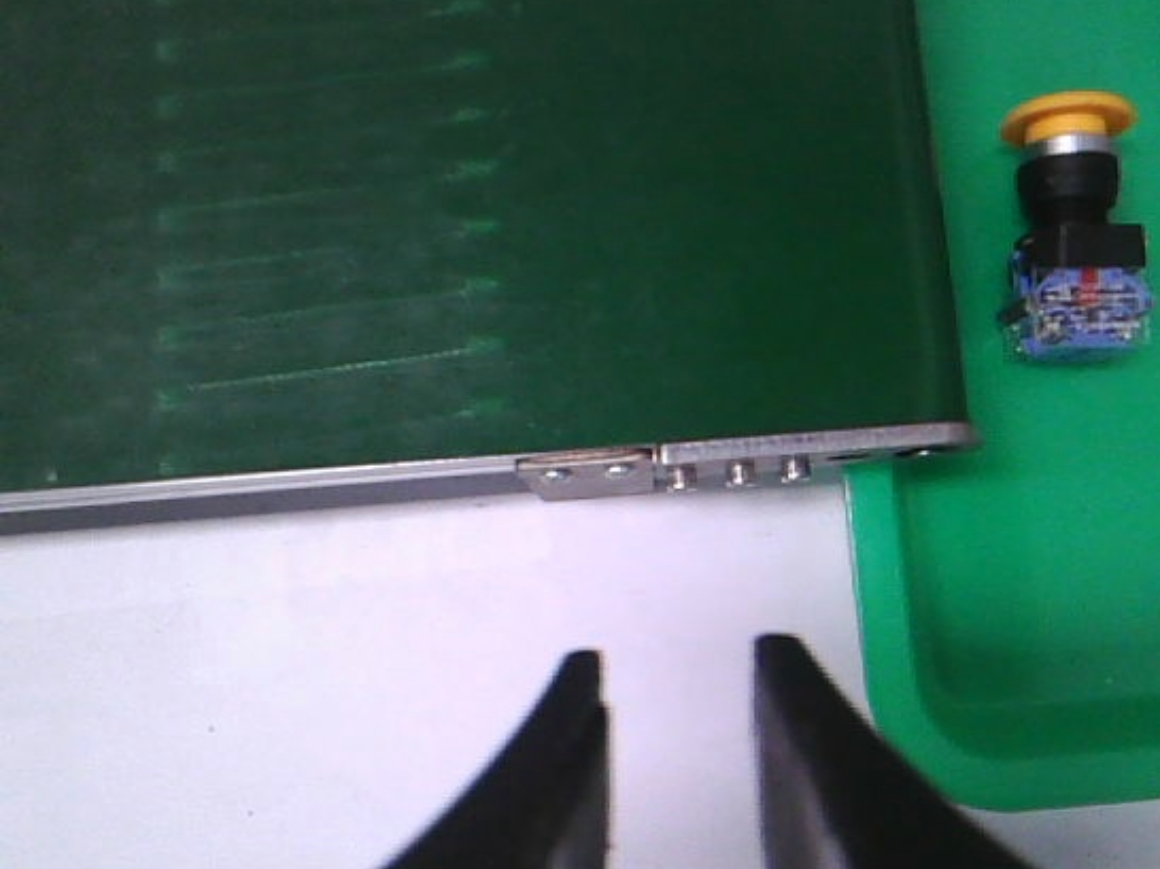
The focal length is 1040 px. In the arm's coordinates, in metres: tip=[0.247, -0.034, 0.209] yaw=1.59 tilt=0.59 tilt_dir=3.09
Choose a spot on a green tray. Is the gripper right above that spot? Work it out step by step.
Green tray: pixel (1112, 595)
Where the gripper would land: (666, 698)
Offset right in the picture ≈ 0.133 m
Offset up in the picture ≈ 0.028 m
Picture right, in the arm's axes = (cos(yaw), sin(yaw)) = (cos(1.59), sin(1.59)) = (-0.019, 1.000)
Picture up, in the arm's axes = (-sin(yaw), cos(yaw)) = (-1.000, -0.019)
Move = offset right × picture right + offset up × picture up = 0.133 × (-0.019, 1.000) + 0.028 × (-1.000, -0.019) = (-0.031, 0.132) m
Target = tip + move = (0.247, -0.034) + (-0.031, 0.132) = (0.216, 0.098) m
Length of the move = √((-0.031)² + 0.132²) = 0.136 m
Lined up (within 0.02 m)? 0.136 ≥ 0.02, so no
